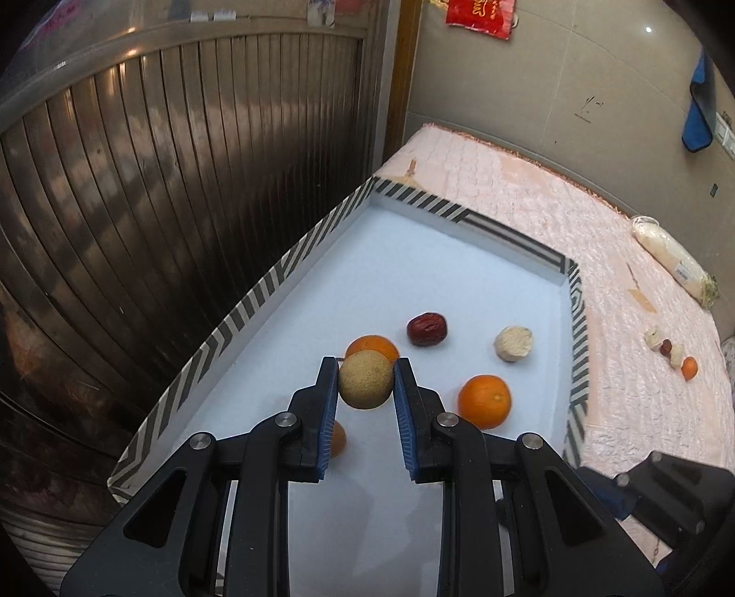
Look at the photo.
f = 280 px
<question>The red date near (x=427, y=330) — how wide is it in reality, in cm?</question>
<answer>2.7</answer>
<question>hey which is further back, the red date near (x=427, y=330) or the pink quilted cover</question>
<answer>pink quilted cover</answer>
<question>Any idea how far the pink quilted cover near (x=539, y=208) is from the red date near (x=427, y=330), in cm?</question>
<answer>32.0</answer>
